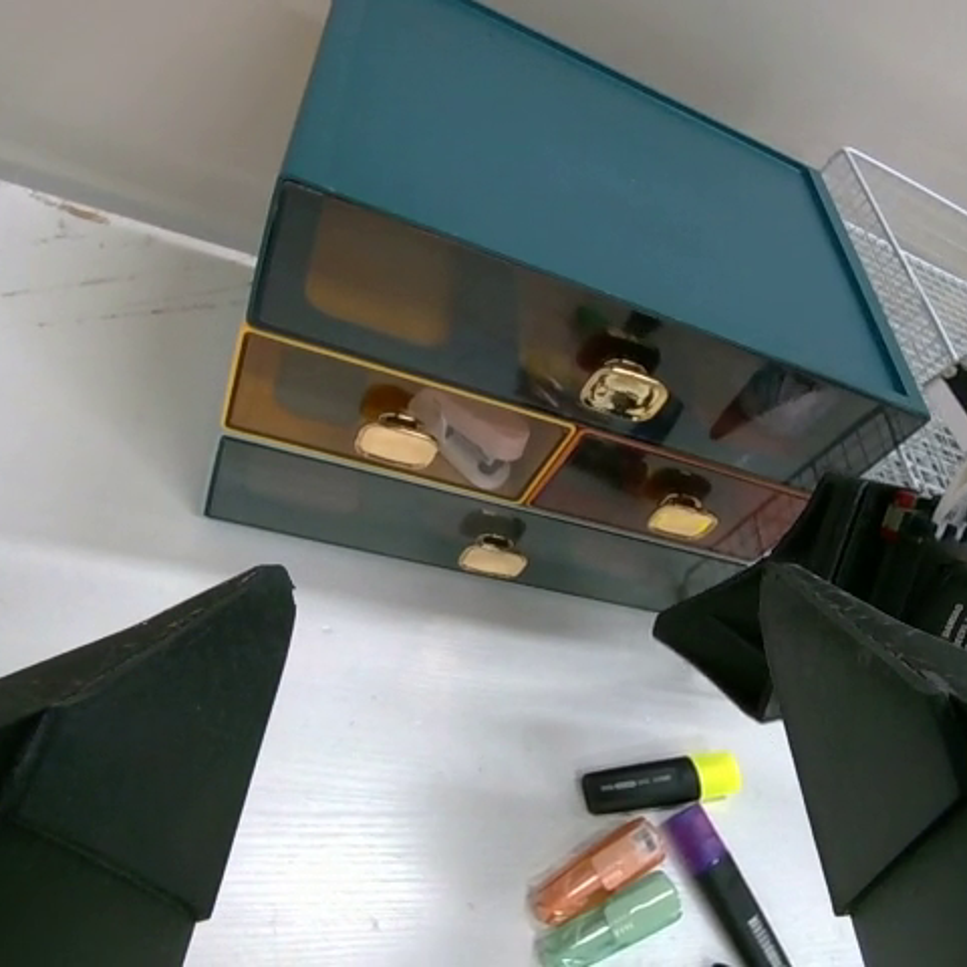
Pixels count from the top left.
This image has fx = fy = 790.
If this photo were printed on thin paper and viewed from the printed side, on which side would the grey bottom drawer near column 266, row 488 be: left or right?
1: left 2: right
1
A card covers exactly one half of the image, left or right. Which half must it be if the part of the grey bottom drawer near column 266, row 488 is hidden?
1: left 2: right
1
